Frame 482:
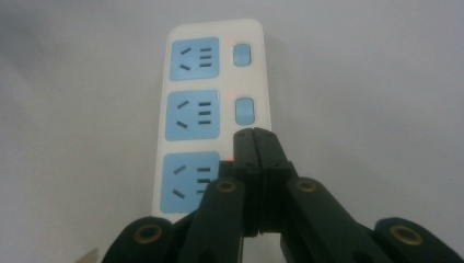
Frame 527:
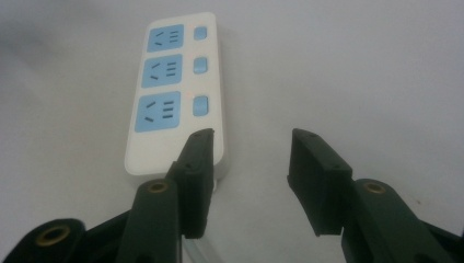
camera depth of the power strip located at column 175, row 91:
7.4 inches
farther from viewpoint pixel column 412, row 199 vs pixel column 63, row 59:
pixel column 63, row 59
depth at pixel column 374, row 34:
9.2 inches
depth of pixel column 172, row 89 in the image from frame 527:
7.5 inches
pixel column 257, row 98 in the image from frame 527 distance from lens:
8.4 inches
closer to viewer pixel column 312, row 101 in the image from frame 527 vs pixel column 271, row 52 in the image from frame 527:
pixel column 312, row 101 in the image from frame 527
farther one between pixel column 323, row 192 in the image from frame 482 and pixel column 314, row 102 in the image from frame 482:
pixel column 314, row 102 in the image from frame 482
